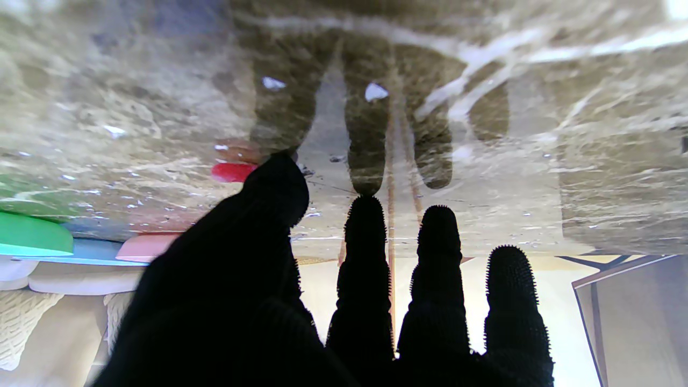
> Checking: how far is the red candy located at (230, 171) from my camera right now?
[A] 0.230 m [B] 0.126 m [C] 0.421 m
B
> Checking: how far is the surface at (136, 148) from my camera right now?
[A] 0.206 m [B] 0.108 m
B
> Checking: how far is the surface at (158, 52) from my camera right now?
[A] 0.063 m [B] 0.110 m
A
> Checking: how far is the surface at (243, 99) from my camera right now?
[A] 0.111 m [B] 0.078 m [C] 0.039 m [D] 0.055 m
B
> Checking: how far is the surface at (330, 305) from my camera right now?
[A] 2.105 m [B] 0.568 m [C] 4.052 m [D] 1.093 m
B
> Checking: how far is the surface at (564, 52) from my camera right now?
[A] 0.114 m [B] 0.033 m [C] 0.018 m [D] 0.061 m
D
